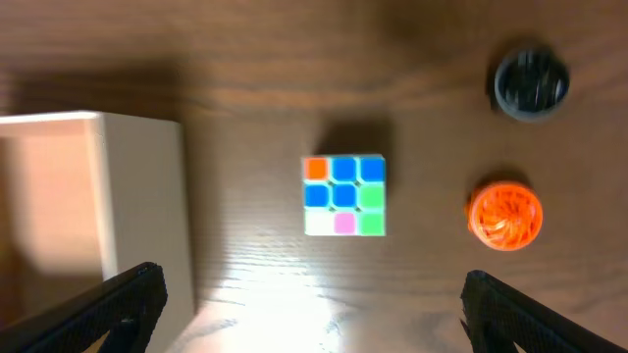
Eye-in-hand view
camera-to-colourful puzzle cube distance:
222 mm
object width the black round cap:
51 mm
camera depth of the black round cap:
236 mm
